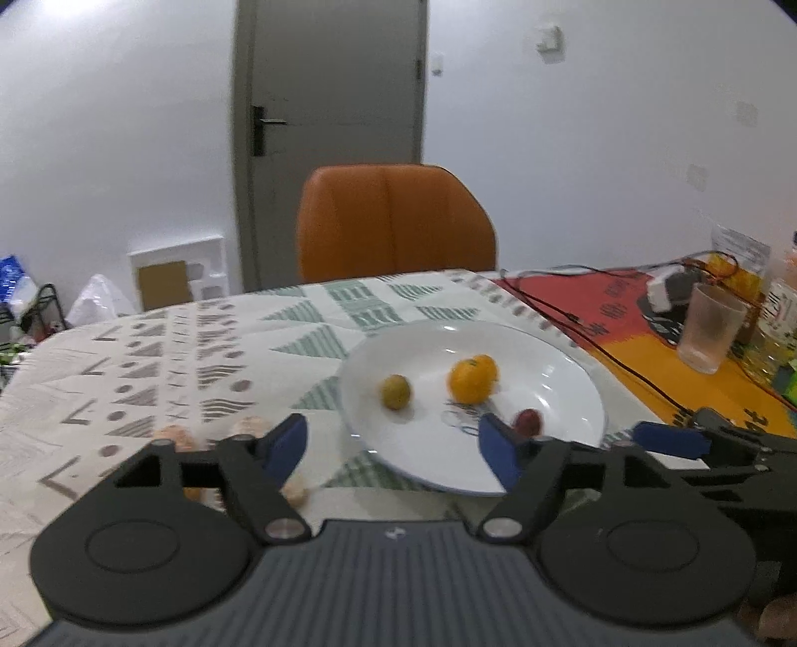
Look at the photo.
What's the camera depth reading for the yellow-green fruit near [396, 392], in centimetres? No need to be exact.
~28 centimeters
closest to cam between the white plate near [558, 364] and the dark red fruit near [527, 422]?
the dark red fruit
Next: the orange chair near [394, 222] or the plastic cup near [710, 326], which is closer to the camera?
the plastic cup
